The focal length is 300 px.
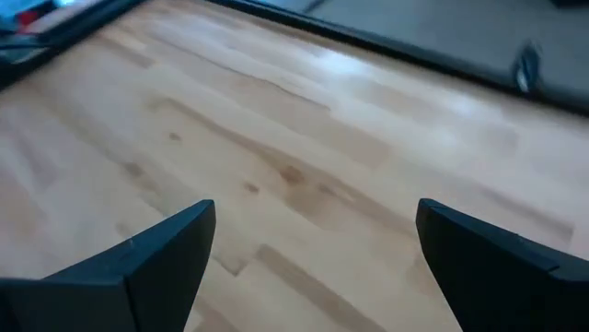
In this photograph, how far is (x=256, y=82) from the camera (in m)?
0.455

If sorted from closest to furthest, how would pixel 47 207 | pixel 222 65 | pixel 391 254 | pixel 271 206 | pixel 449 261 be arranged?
pixel 449 261, pixel 391 254, pixel 271 206, pixel 47 207, pixel 222 65

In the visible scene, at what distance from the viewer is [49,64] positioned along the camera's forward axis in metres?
0.578

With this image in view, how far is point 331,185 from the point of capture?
336 mm

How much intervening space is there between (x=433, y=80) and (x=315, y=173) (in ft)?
0.699

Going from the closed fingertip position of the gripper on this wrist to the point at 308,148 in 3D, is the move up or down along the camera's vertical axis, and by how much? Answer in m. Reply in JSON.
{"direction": "up", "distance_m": 0.040}

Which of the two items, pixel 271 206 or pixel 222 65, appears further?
pixel 222 65

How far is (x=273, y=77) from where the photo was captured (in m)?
0.457

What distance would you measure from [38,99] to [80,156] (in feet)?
0.657

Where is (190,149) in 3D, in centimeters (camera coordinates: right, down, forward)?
(-13.3, -2.2, 39.5)

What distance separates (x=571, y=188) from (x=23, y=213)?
0.618m

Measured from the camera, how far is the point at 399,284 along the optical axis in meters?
0.270

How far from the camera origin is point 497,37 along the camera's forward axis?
1.421 ft

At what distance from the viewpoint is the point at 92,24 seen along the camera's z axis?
2.026ft

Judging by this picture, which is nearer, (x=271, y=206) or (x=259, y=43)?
(x=271, y=206)

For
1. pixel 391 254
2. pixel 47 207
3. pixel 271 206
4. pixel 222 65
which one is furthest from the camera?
pixel 222 65

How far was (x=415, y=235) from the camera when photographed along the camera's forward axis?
29.2 cm

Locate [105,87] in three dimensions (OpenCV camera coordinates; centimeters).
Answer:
(-31.6, -13.4, 50.6)

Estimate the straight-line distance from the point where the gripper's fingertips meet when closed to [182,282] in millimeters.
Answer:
50

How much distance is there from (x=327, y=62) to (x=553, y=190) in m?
0.320

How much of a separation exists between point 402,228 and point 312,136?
0.154 meters

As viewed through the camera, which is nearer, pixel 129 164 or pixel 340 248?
pixel 340 248

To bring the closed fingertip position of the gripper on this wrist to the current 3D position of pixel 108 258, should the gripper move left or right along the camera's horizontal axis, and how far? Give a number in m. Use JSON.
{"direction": "left", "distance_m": 0.051}

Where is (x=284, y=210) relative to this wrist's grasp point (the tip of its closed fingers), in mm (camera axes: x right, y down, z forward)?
(-18, 29, 218)

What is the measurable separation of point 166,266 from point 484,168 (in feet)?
1.126

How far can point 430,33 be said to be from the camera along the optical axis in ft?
1.505

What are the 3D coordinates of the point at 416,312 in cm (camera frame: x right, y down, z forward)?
(10.7, 12.5, 25.6)
